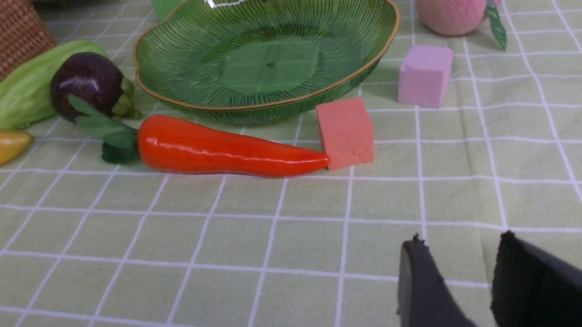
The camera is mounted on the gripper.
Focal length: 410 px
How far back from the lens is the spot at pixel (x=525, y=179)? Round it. 28 cm.
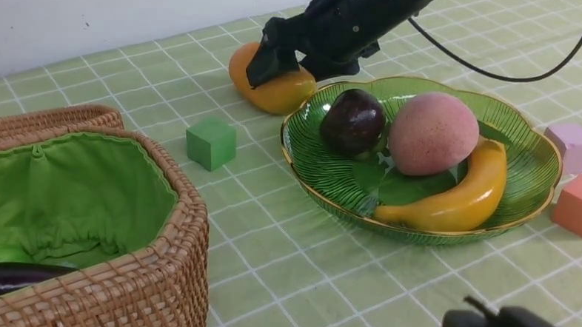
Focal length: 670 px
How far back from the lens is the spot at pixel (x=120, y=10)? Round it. 79 cm.
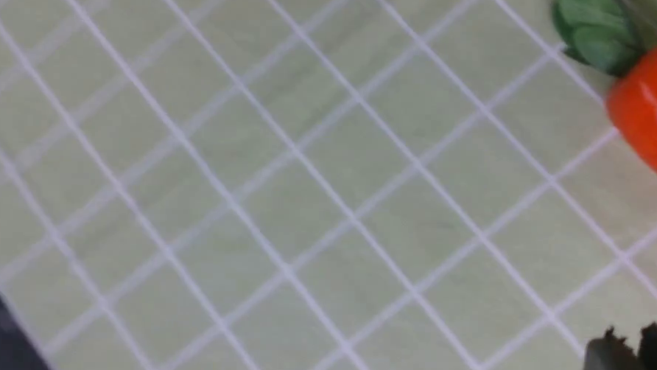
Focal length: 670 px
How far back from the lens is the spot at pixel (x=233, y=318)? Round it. 32 cm.
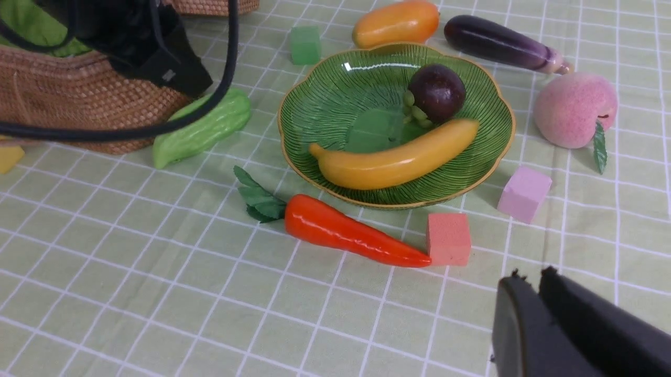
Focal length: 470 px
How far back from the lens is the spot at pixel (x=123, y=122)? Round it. 51 cm.
